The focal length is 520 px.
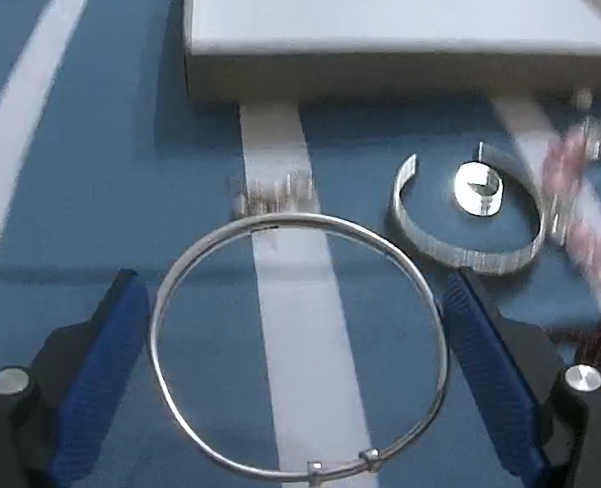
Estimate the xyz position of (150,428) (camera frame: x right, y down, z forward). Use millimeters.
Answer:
(-46, 59, 150)

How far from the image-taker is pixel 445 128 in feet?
0.782

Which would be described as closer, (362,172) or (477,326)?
(477,326)

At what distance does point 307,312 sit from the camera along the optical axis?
0.178 meters

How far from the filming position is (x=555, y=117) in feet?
0.820

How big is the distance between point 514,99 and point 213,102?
16.0cm

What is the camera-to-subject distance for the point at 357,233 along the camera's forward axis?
5.38 inches

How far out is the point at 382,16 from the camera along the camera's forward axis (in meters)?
0.300

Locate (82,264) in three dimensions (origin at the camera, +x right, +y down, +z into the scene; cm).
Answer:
(-8.1, 1.0, 18.2)

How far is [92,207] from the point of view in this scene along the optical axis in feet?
0.655

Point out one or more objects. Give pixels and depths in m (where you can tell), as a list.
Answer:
- earrings (273, 192): 0.210 m
- silver bangle (301, 348)
- silver cuff (469, 240): 0.199 m
- grey tray (410, 79): 0.240 m

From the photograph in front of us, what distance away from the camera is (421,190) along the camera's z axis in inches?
8.45

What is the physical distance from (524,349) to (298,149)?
0.159 meters

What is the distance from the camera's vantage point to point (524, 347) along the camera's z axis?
0.085 meters

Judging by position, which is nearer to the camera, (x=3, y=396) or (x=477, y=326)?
(x=3, y=396)

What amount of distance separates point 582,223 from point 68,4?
13.22 inches

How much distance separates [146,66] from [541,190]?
0.691 ft

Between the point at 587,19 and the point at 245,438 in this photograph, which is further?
the point at 587,19
